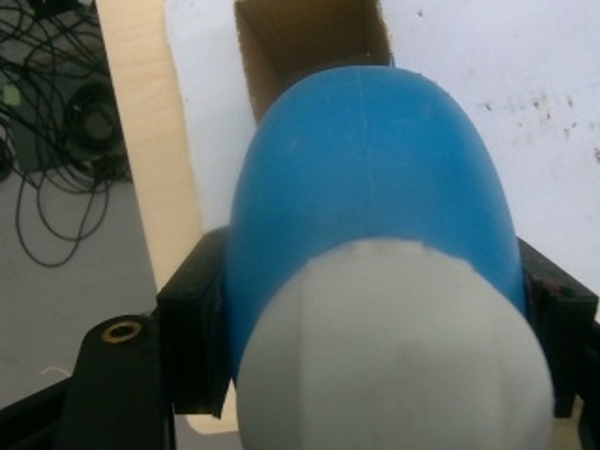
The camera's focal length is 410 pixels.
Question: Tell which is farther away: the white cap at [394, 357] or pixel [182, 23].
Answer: Pixel [182, 23] is the more distant one.

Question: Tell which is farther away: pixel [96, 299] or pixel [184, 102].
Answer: Pixel [96, 299] is the more distant one.

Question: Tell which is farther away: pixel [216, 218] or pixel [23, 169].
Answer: Pixel [23, 169] is the more distant one.

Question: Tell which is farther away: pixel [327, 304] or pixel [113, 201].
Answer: Pixel [113, 201] is the more distant one.

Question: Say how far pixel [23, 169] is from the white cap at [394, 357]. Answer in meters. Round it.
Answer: approx 1.49m

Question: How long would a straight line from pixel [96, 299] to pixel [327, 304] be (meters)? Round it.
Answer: About 1.40m apart.

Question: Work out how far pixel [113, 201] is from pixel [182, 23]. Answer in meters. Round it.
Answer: Looks like 0.89m.

